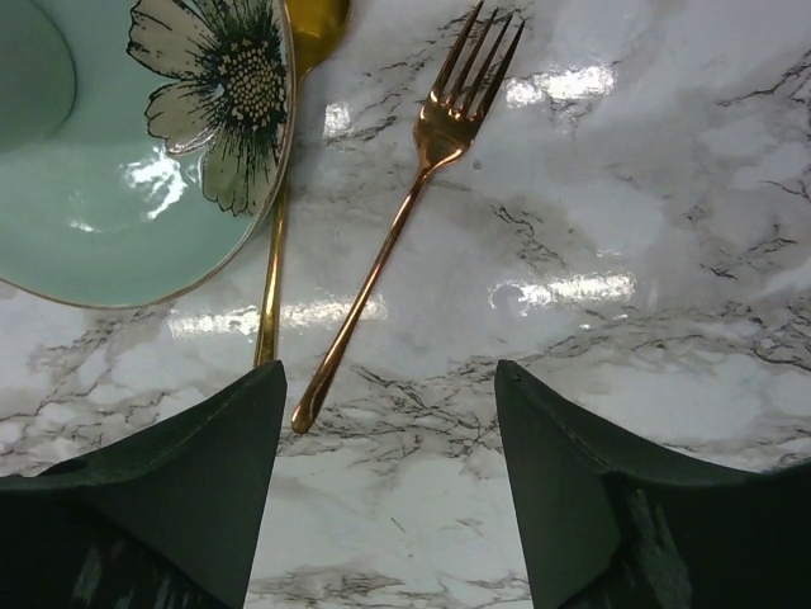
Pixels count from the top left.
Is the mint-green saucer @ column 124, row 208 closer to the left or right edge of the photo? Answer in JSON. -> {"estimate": "left"}
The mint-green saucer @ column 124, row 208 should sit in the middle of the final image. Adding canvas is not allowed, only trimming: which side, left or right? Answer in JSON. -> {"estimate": "right"}
